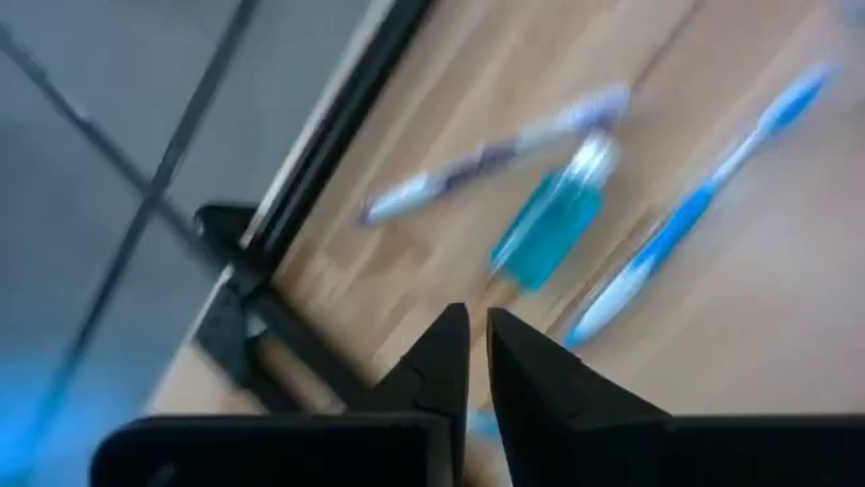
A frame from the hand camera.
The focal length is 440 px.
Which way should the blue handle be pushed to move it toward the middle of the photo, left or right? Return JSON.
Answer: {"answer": "left"}
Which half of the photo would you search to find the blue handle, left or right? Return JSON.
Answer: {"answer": "right"}
